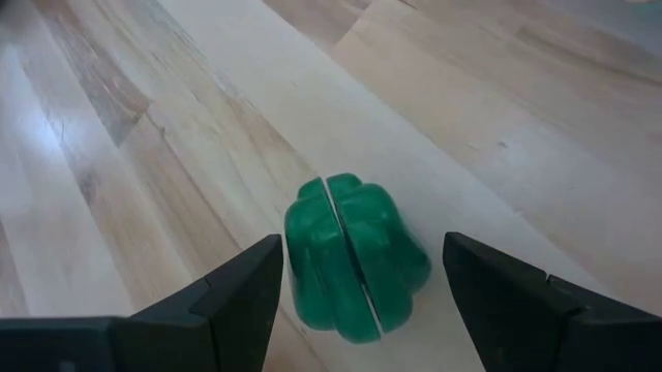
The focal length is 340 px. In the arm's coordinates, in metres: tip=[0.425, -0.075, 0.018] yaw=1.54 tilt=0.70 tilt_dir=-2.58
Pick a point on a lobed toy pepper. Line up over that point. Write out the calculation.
Lobed toy pepper: pixel (356, 257)
Spot straight below the gripper: (365, 245)
Gap right in the picture: about 0.003 m
Gap up in the picture: about -0.004 m
Picture right, in the arm's axes = (cos(yaw), sin(yaw)) = (cos(1.54), sin(1.54)) = (0.031, 1.000)
Picture up, in the arm's axes = (-sin(yaw), cos(yaw)) = (-1.000, 0.031)
Move = gap right * picture right + gap up * picture up = 0.003 * (0.031, 1.000) + (-0.004) * (-1.000, 0.031) = (0.004, 0.003) m
Target = tip + move = (0.425, -0.075) + (0.004, 0.003) = (0.429, -0.072) m
Distance to move = sqrt(0.004^2 + 0.003^2) = 0.005 m
Already lined up (within 0.02 m)? 0.005 < 0.02, so yes
